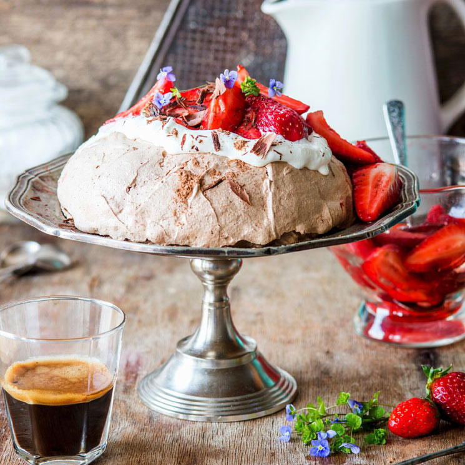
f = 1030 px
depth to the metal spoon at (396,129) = 79.6 cm.
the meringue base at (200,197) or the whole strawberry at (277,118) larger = The meringue base.
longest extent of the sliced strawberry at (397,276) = 6.0 cm.
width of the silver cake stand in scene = 23.7 cm.
